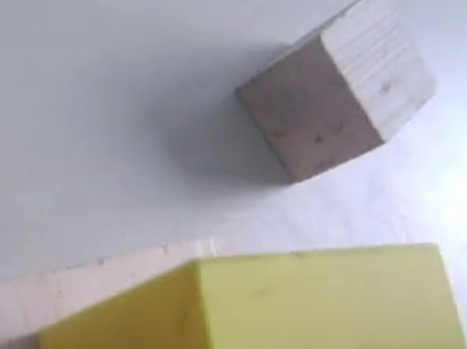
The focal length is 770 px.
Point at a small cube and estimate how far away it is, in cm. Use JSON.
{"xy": [353, 80], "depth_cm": 29.2}
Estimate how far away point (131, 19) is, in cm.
30.4
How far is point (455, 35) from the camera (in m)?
0.43
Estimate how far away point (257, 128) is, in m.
0.33
